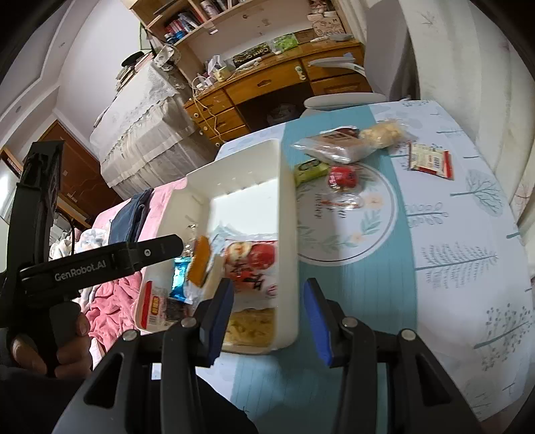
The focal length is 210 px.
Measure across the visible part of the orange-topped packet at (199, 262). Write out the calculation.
Physical size ~ 5.7 cm
Edge pixels: (194, 285), (206, 236)
Apparent size = sqrt((206 - 194)**2 + (285 - 236)**2) = 50 px
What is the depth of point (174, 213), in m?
0.38
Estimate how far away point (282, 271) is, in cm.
20.5
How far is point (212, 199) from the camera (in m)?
0.45
